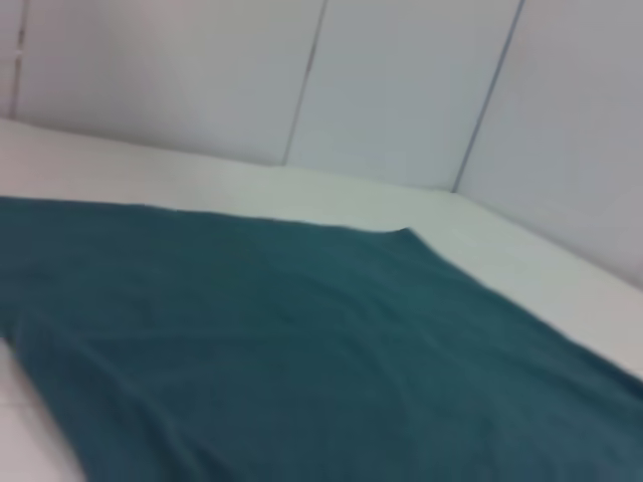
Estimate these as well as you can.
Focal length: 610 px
The surface at (22, 322) is at a depth of 0.368 m.
The surface at (128, 172) sits 0.720 m from the camera.
Going straight from the surface at (393, 118) to the surface at (22, 322) covers 0.792 m.
